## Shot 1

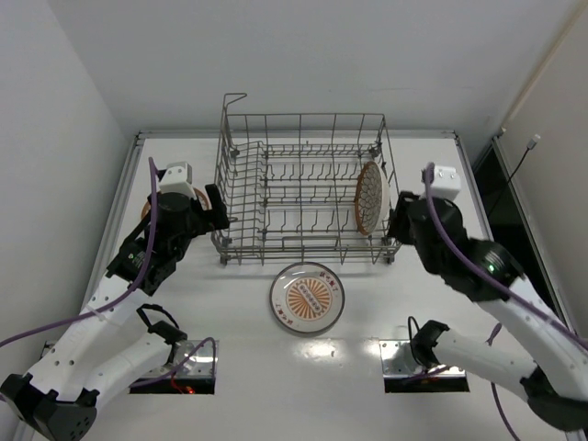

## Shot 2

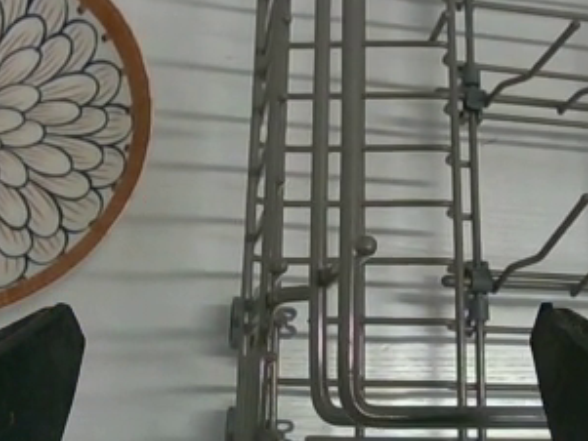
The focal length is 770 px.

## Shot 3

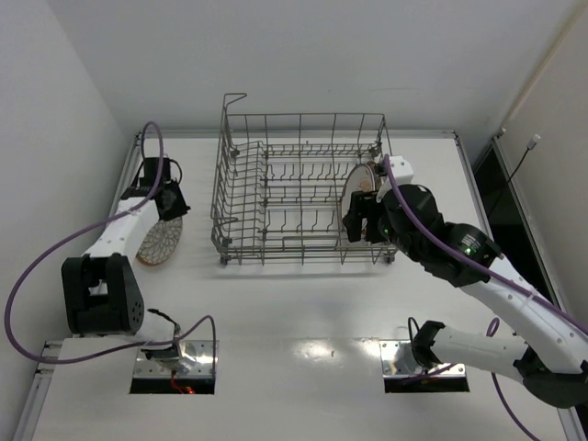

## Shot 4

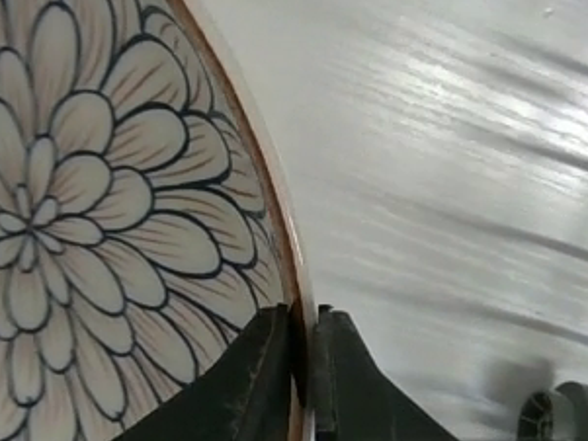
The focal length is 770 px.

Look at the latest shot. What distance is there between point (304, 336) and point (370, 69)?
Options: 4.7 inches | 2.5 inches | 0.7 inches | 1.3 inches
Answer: 4.7 inches
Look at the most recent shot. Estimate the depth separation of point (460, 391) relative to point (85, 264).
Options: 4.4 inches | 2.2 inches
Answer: 2.2 inches
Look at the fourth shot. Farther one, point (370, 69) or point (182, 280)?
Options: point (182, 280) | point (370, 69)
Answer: point (370, 69)
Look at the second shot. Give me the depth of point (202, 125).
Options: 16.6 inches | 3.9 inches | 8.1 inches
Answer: 16.6 inches
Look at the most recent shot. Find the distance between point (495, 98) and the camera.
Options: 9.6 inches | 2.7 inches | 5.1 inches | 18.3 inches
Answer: 9.6 inches
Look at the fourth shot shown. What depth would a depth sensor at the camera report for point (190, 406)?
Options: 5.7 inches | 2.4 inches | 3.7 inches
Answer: 3.7 inches
